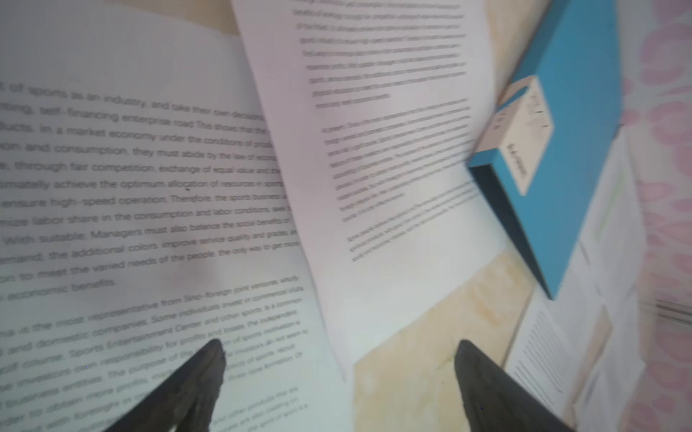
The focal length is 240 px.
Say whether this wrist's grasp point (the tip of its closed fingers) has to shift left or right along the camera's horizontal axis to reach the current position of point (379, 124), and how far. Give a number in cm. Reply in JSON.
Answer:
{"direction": "right", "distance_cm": 2.9}

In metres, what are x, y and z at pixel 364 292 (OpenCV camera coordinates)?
(0.019, 0.049, 0.165)

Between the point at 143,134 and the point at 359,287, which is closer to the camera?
the point at 143,134

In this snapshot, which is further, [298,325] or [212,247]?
[298,325]

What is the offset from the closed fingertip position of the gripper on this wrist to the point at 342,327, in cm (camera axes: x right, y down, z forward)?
(0.4, 1.7, 6.4)

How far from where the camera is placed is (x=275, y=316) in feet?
0.450

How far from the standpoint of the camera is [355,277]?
0.528 feet

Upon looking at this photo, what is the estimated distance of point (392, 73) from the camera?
6.51 inches

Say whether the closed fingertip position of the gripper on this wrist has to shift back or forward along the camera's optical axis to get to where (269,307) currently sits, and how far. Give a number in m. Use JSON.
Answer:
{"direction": "forward", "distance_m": 0.041}

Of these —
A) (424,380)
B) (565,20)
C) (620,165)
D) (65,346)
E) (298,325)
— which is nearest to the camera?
(65,346)

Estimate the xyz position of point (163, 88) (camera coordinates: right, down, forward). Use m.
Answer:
(-0.077, -0.052, 0.107)

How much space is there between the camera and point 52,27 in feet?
0.295

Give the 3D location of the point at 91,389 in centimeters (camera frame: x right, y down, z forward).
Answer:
(-10.3, 6.9, 10.1)

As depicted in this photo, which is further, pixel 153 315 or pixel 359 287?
pixel 359 287

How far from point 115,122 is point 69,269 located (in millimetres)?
58

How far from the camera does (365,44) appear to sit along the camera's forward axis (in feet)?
0.504

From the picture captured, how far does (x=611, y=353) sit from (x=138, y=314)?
2.316 feet

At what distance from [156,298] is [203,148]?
0.223ft

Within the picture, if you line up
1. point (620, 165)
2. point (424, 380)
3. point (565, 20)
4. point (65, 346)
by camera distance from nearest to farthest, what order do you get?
point (65, 346), point (424, 380), point (565, 20), point (620, 165)

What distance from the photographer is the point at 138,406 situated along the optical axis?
0.063 m

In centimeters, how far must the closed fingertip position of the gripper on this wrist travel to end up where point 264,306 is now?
5.6

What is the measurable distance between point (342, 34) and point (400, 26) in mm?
50

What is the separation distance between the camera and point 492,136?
0.668ft

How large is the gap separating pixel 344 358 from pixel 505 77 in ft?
0.892

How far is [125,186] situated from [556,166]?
354mm

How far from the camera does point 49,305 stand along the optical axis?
94 mm

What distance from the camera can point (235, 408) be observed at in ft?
0.425
